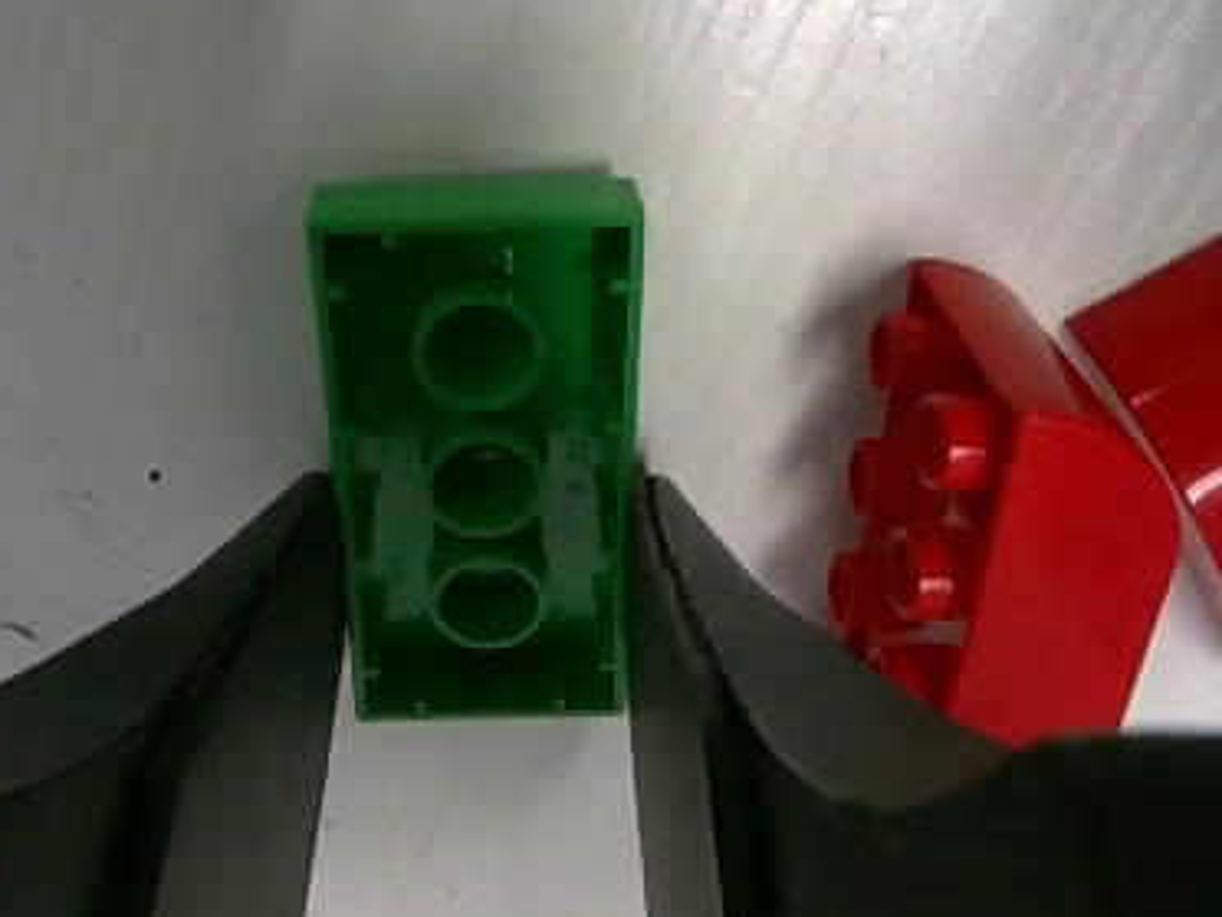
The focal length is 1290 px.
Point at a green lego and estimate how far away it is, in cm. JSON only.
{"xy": [477, 300], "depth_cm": 12.2}
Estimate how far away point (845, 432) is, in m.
0.147
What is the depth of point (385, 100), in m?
0.125
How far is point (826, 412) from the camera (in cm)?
14.6
